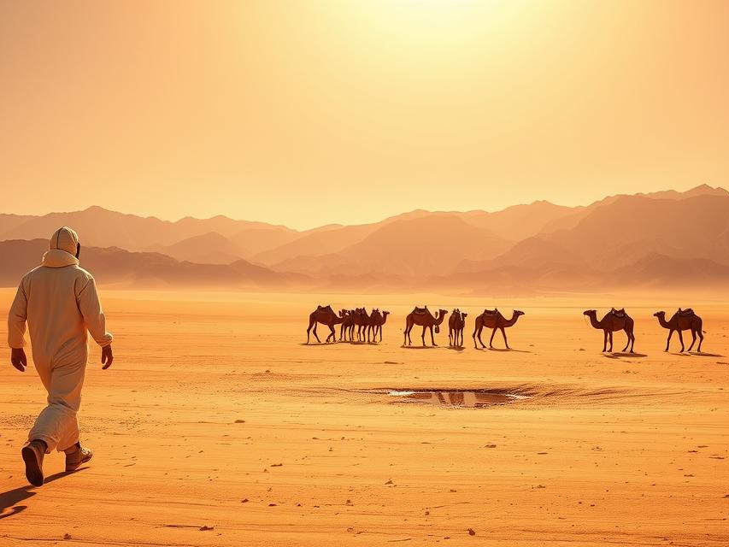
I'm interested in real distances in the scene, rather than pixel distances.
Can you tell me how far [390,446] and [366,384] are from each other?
727 cm

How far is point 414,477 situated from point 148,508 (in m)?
2.80

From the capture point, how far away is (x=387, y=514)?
6.29 m

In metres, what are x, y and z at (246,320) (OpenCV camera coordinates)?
(-8.15, 3.23, 47.42)

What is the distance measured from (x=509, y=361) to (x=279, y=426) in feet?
43.0

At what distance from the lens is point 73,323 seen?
299 inches

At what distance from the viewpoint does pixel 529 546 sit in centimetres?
549

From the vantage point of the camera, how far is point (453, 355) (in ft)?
78.2

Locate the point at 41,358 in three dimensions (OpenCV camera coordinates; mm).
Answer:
(-3551, 936, 7551)

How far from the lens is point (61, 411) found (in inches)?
290

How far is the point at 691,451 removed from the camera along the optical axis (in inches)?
344

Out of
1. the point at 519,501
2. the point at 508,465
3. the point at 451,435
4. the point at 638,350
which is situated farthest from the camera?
the point at 638,350

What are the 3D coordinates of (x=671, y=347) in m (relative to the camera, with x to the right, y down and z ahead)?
(12.64, 3.05, 28.15)

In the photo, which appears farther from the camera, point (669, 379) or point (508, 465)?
point (669, 379)

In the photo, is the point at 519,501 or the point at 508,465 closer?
the point at 519,501

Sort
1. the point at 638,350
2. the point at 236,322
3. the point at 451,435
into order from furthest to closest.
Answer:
the point at 236,322, the point at 638,350, the point at 451,435

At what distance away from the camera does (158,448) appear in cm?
891

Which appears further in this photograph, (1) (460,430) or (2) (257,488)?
(1) (460,430)

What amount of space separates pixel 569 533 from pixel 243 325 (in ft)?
120

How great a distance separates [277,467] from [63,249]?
11.4 feet

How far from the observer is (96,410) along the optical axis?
464 inches

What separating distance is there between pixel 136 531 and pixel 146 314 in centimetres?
4468

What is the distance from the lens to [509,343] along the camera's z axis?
30838mm
